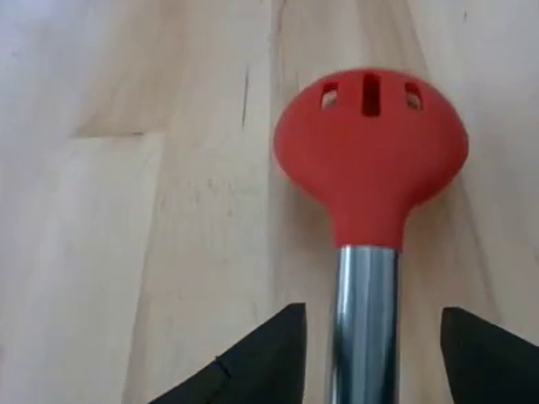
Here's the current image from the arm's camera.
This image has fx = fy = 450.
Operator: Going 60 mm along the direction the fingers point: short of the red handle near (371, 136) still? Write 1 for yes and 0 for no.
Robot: 0
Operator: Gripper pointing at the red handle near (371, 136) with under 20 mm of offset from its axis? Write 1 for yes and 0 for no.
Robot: 0
